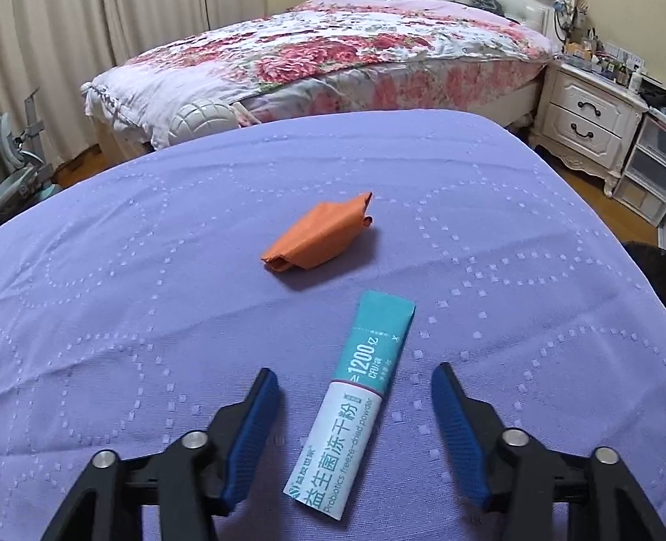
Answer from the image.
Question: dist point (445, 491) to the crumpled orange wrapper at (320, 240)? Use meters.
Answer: approx. 0.115 m

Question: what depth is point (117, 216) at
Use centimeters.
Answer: approx. 21.2 cm

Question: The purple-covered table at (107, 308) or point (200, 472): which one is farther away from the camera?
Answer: the purple-covered table at (107, 308)

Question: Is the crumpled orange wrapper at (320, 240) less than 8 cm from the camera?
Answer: no

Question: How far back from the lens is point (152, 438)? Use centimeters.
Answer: approx. 10.6 cm

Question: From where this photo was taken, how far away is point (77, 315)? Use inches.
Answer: approx. 6.0 in

